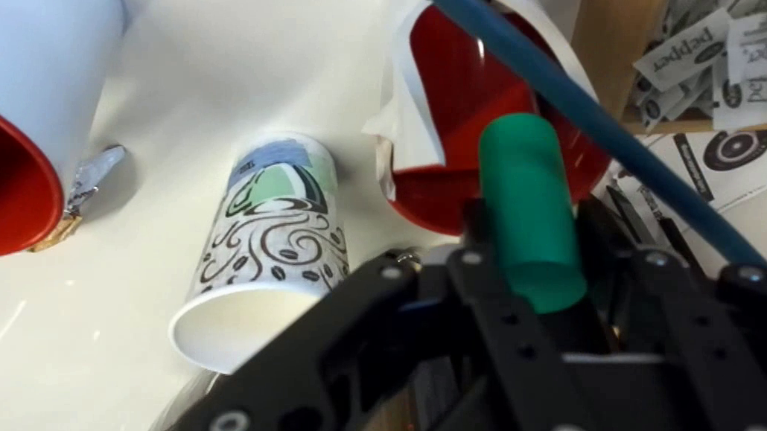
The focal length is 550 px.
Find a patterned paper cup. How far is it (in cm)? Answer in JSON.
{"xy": [275, 237], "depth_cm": 25.6}
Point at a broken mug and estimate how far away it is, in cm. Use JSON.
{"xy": [449, 77], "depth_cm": 21.5}
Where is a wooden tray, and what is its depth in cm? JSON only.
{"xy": [616, 0], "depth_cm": 24.0}
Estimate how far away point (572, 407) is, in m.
0.074
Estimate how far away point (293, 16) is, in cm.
26.7
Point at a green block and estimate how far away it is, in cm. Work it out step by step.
Position in the image: (529, 186)
Opposite edges: (510, 114), (548, 313)
Size in the image = sqrt((548 - 510)^2 + (313 - 114)^2) = 203 px
Real size: about 6.6 cm
Depth = focal length * real size / size in the image = 550 * 6.6 / 203 = 17.9 cm
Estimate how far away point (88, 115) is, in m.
0.210
